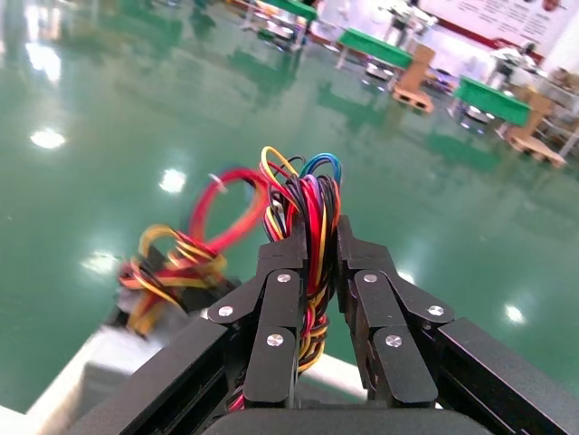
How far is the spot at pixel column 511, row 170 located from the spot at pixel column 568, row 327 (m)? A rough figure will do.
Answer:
3.0 m.
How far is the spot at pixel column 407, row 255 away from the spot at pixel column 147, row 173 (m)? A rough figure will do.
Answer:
1.6 m.
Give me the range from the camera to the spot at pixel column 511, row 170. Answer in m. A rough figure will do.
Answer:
4.8 m.
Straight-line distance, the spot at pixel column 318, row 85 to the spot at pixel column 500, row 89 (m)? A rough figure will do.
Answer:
3.8 m.
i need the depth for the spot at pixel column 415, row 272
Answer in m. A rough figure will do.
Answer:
2.3 m.
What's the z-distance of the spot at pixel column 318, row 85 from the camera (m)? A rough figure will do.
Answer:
4.8 m.
